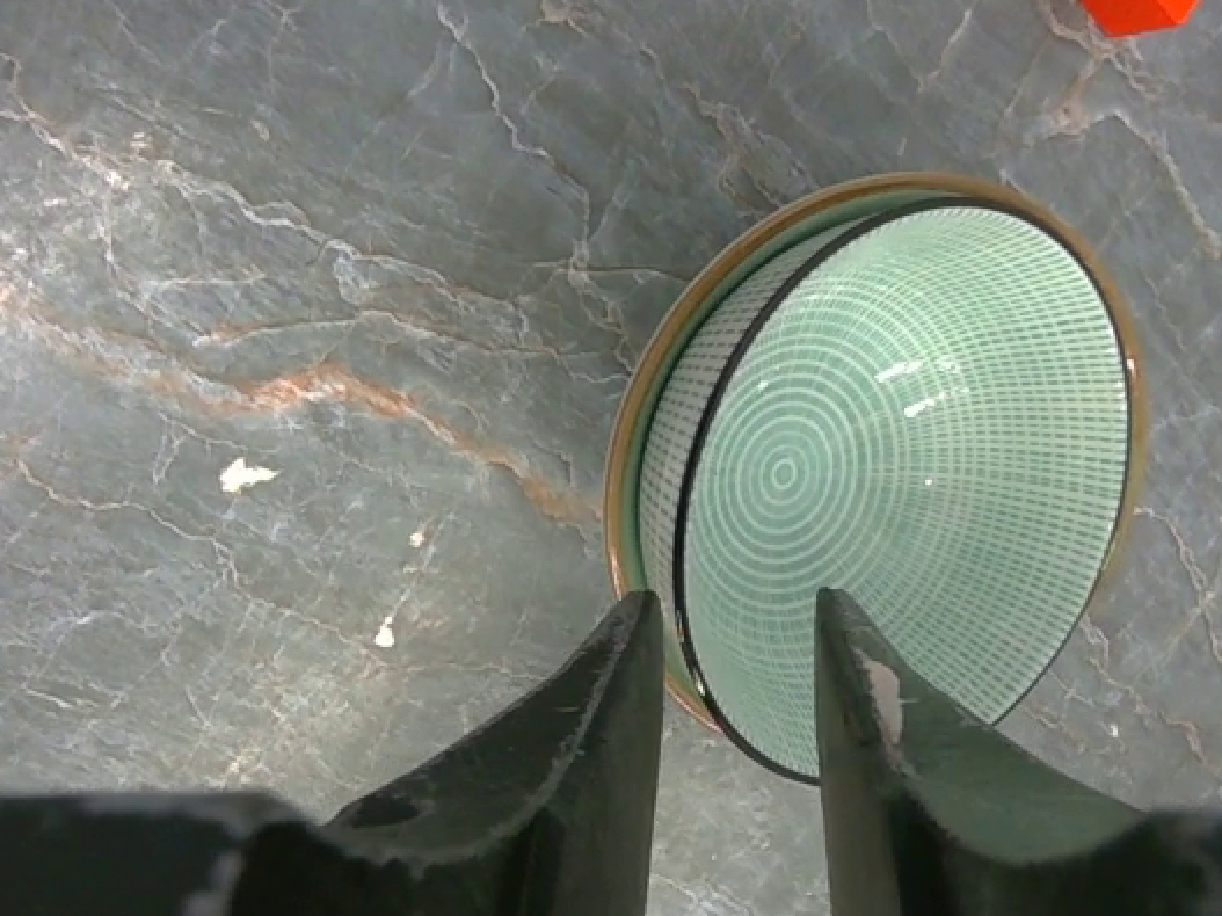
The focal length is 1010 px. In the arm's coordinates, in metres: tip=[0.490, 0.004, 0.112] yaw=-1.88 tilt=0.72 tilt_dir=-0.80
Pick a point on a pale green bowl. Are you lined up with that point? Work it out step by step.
Pale green bowl: at (893, 453)
Where the gripper would land if lowered straight down: (578, 467)
Gap right in the image ≈ 0.055 m
Gap up in the image ≈ 0.010 m
Image right, in the arm's axes = (cos(yaw), sin(yaw)) = (cos(-1.88), sin(-1.88)) = (-0.304, -0.953)
Image up, in the arm's axes = (-sin(yaw), cos(yaw)) = (0.953, -0.304)
Move = gap right × image right + gap up × image up = 0.055 × (-0.304, -0.953) + 0.010 × (0.953, -0.304) = (-0.007, -0.055) m
Goal = tip + move = (0.490, 0.004) + (-0.007, -0.055) = (0.483, -0.051) m
Length of the move = √((-0.007)² + (-0.055)²) = 0.055 m
Lined up (within 0.02 m)? 0.055 ≥ 0.02, so no
